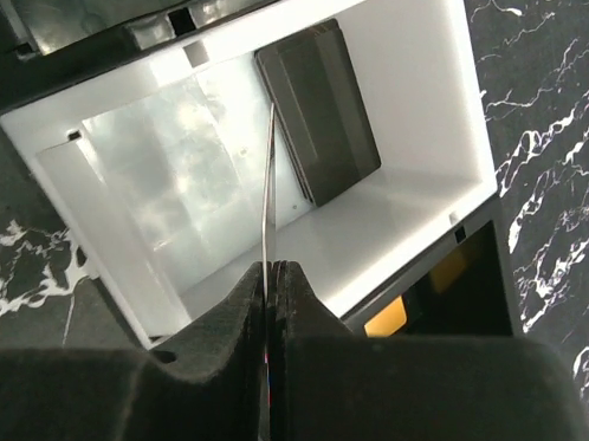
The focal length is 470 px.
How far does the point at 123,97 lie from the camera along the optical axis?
0.139m

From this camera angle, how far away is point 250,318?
0.306 ft

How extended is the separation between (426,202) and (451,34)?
0.078 metres

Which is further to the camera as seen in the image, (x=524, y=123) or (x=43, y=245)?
(x=524, y=123)

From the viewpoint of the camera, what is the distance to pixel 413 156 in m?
0.254

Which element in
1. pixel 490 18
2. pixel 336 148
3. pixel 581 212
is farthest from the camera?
pixel 581 212

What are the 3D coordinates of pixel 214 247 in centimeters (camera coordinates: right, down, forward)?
(-4.1, 1.4, 23.9)

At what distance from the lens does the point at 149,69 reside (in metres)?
0.134

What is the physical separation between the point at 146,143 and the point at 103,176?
5.3cm

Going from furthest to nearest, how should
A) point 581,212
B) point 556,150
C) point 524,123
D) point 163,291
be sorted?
point 581,212 > point 556,150 > point 524,123 > point 163,291

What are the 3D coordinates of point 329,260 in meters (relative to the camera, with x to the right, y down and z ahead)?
(0.016, 0.019, 0.217)

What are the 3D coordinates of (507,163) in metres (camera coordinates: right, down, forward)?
(0.170, -0.045, 0.368)

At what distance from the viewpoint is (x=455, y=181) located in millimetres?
236

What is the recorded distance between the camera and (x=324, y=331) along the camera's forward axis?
0.286 ft

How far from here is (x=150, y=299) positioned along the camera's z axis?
0.612 feet

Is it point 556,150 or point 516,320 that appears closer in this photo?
point 516,320

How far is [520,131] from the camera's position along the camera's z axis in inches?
14.52

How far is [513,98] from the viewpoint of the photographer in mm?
356

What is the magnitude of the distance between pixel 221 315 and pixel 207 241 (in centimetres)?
14.5

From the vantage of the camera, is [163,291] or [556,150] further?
[556,150]

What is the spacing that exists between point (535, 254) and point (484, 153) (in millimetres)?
239

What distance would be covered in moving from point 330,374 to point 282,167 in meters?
0.222

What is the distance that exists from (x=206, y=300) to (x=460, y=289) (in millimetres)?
160
